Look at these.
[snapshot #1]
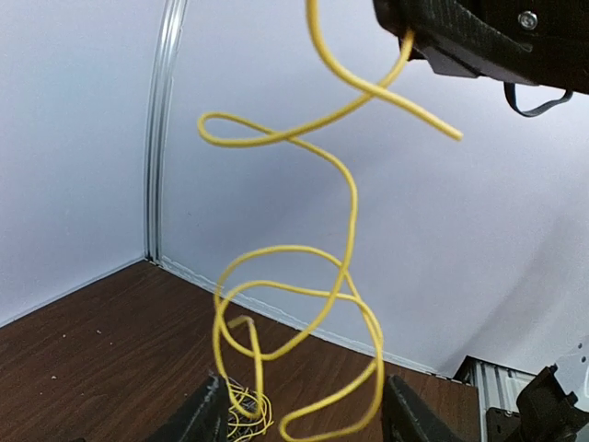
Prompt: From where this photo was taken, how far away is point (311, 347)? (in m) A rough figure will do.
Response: About 0.47 metres

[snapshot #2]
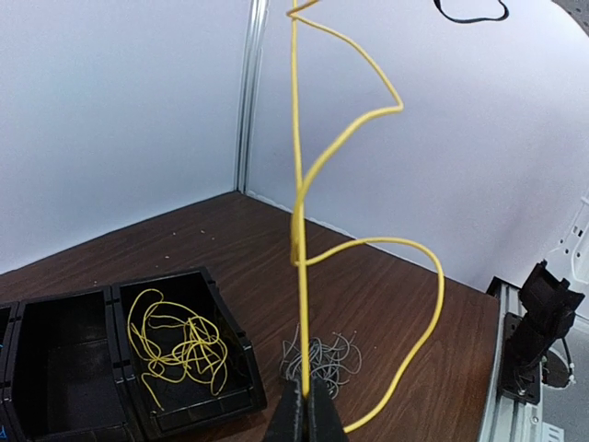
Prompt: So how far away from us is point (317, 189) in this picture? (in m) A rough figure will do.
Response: About 0.75 metres

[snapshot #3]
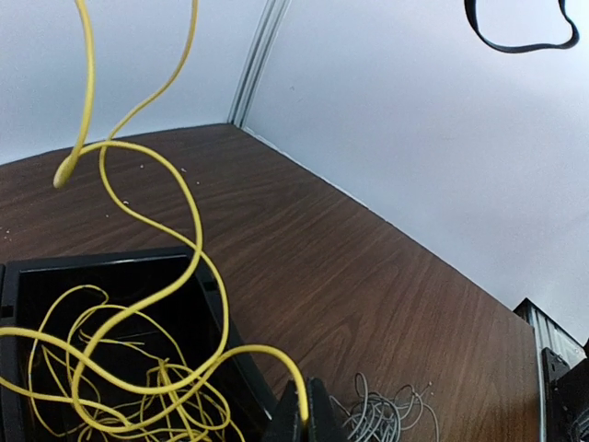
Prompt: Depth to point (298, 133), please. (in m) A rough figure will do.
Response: About 0.60 metres

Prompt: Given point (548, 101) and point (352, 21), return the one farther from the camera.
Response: Point (352, 21)

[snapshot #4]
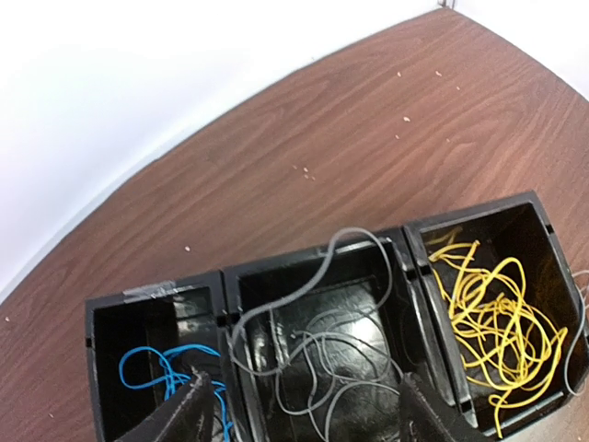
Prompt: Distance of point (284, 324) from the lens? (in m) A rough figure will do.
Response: About 0.25 metres

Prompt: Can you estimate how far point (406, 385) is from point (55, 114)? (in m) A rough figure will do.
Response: About 0.38 metres

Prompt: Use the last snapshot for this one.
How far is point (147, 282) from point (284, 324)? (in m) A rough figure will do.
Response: About 0.15 metres

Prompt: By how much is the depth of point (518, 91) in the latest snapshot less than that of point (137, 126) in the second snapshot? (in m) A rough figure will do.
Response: 0.21 metres

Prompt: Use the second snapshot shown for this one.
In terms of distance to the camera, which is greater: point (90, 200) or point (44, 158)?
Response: Point (90, 200)

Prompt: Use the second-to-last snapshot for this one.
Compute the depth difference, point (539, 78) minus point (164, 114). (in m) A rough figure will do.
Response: About -0.15 metres

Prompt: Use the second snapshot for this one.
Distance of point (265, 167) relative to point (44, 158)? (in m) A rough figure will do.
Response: About 0.55 metres

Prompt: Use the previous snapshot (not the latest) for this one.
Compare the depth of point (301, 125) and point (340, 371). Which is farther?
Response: Point (301, 125)

